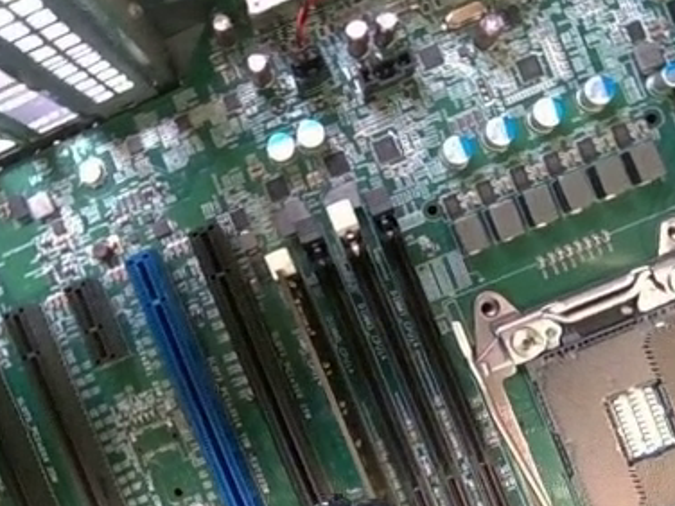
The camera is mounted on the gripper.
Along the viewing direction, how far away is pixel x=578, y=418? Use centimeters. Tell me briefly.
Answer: Looking through the camera, pixel x=578, y=418 is about 20.2cm away.
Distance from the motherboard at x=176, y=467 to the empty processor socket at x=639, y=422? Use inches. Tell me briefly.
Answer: The Euclidean distance from the empty processor socket at x=639, y=422 to the motherboard at x=176, y=467 measures 5.4in.
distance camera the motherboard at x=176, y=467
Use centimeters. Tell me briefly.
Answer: The motherboard at x=176, y=467 sits 20.8cm from the camera.
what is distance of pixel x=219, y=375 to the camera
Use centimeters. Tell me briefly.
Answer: Measured from the camera, pixel x=219, y=375 is 20.8cm away.
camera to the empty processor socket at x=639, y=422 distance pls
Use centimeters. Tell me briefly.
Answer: Measured from the camera, the empty processor socket at x=639, y=422 is 20.3cm away.
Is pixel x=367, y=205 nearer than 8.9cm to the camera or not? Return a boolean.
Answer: False
